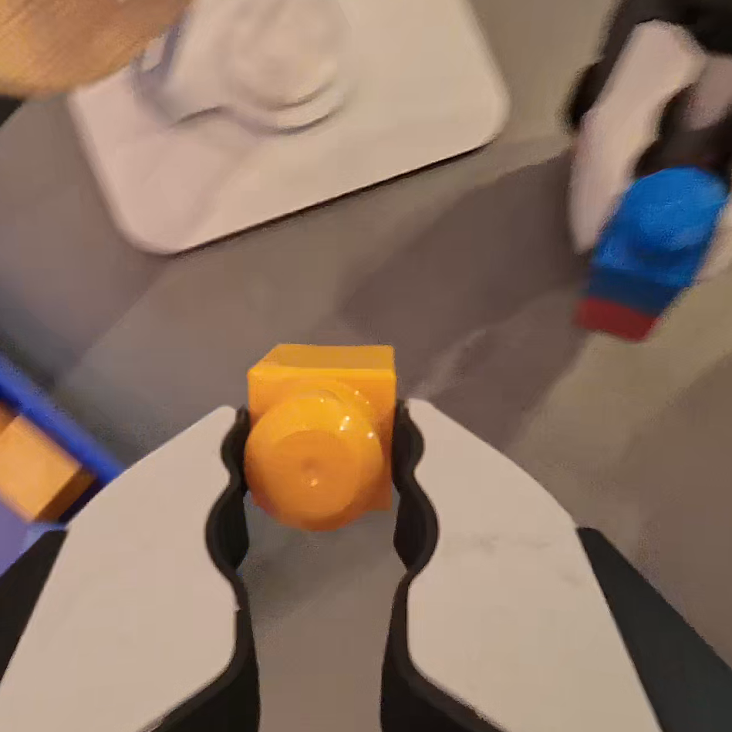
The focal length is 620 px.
depth gap the yellow block seen at 317,429 vs the spot at 589,645 (cm): 4
depth gap the spot at 160,418 vs the spot at 90,632 (cm): 25
the spot at 63,167 camera distance (cm): 35
distance camera to the spot at 65,220 (cm): 34
camera-to-spot at 506,236 distance (cm): 37
straight-line distance the spot at 63,167 to the yellow block seen at 317,429 (cm): 30
camera range to the spot at 336,146 (cm): 37
